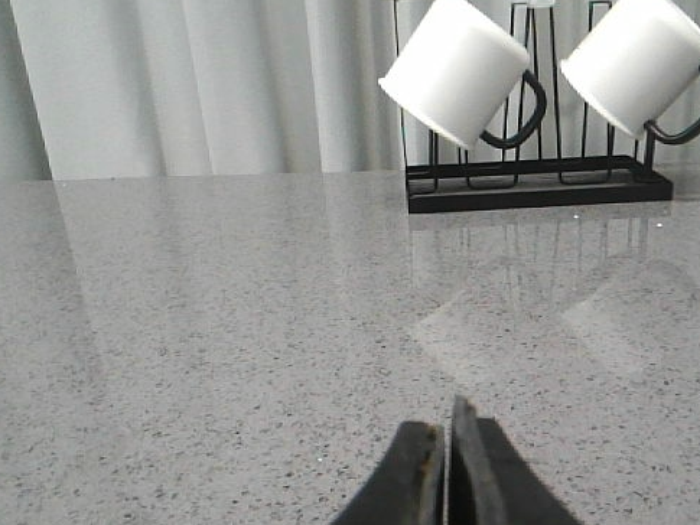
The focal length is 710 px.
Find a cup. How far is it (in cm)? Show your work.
Location: (459, 67)
Opposite edges: (435, 130), (507, 34)
Size in pixels = √((507 − 435)² + (130 − 34)²) = 120 px
True size ≈ 8.5 cm
Depth = focal length × true size / size in pixels = 710 × 8.5 / 120 = 50.3 cm
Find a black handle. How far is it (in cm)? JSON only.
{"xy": [696, 129], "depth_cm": 54.9}
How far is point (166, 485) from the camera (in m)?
0.26
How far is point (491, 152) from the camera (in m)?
0.72
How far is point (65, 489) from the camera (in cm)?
26.2
